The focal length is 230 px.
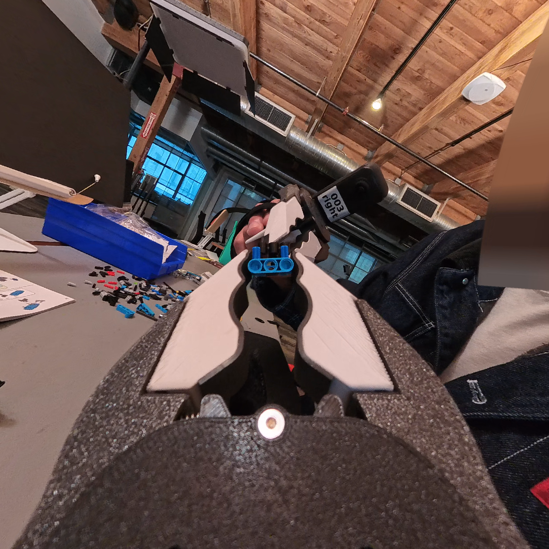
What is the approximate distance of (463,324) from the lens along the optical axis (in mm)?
292

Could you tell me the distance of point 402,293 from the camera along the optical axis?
36.5 cm

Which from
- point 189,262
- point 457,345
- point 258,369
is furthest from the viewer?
point 189,262

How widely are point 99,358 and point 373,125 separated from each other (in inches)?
171.45

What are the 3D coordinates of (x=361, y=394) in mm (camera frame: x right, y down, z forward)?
(23, 32, 62)

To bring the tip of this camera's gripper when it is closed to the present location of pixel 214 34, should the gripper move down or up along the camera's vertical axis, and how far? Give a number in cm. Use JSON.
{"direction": "up", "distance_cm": 62.0}

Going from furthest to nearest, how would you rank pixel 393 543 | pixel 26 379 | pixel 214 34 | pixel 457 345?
1. pixel 214 34
2. pixel 457 345
3. pixel 26 379
4. pixel 393 543

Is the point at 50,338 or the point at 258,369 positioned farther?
the point at 258,369

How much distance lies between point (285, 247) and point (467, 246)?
334 mm

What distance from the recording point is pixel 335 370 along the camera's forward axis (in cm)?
6.7

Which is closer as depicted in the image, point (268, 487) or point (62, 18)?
point (268, 487)

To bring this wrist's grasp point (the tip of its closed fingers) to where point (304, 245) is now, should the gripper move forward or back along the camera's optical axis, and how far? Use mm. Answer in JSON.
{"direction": "forward", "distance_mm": 67}

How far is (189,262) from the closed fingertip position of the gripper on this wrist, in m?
1.00

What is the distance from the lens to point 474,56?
221.9 cm

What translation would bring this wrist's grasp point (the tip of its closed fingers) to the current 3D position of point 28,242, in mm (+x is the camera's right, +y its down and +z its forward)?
(-504, -50, 320)

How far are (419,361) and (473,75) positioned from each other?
3.44 m

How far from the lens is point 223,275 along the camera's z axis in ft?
0.35

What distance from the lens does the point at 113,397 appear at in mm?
60

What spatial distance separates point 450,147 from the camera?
10.708 ft

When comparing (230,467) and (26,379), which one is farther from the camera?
(26,379)

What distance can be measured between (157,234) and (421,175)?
4.65 metres

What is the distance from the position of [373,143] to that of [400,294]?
14.488ft

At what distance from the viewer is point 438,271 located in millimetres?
333

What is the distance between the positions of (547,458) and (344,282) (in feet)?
1.18

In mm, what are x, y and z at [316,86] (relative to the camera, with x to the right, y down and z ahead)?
(605, -2728, 3348)

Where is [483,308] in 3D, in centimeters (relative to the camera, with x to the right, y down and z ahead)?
(26.8, 4.4, 29.6)

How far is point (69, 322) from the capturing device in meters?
0.30
